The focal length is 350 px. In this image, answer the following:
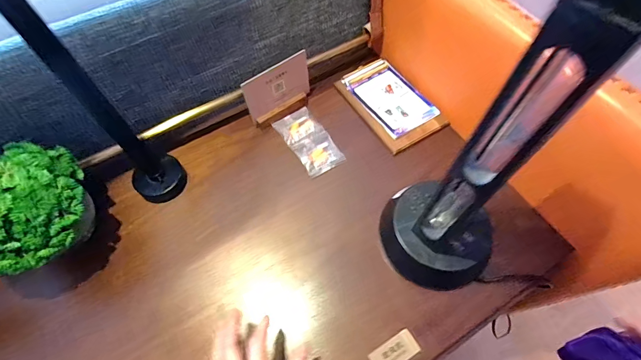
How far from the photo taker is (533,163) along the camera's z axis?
480 mm

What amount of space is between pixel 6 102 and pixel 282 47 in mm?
377

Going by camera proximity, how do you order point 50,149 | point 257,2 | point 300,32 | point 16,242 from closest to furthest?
point 16,242 < point 50,149 < point 257,2 < point 300,32

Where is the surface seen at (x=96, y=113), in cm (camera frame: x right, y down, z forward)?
(-26.0, -7.7, 40.1)

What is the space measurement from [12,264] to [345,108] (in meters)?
0.50

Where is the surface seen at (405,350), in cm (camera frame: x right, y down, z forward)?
(10.6, 21.3, 43.0)

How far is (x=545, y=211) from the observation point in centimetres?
50.5

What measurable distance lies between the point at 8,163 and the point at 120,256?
0.18 m

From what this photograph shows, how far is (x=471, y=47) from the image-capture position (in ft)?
1.64

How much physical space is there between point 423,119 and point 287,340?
0.41m

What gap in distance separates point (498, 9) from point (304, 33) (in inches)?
11.52

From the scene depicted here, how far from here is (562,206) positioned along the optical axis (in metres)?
0.48

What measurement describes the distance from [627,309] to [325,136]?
169.6 cm

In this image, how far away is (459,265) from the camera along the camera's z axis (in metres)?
0.44

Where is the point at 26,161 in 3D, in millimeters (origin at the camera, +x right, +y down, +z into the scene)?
(-343, -22, 403)

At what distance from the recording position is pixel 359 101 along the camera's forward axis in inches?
24.25

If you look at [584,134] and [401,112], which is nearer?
[584,134]

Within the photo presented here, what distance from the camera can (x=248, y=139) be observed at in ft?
1.98

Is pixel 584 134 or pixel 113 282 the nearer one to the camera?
pixel 584 134

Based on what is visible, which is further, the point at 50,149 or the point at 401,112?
the point at 401,112

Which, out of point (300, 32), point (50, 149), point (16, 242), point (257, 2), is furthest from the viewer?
point (300, 32)

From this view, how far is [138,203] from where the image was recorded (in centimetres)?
54.4

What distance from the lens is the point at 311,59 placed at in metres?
0.64
